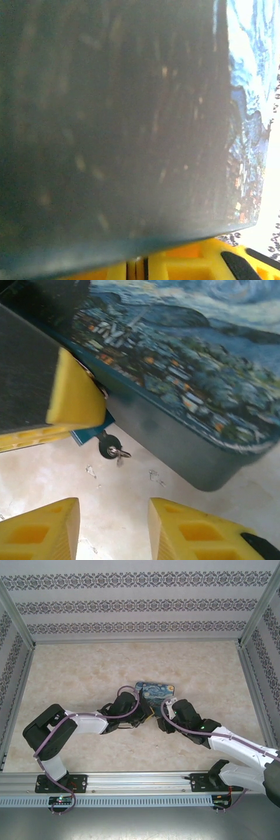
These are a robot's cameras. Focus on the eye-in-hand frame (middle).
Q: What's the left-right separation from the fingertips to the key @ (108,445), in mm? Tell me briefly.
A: 3 millimeters left.
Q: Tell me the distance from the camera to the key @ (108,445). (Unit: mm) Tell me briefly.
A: 127 millimeters, roughly.
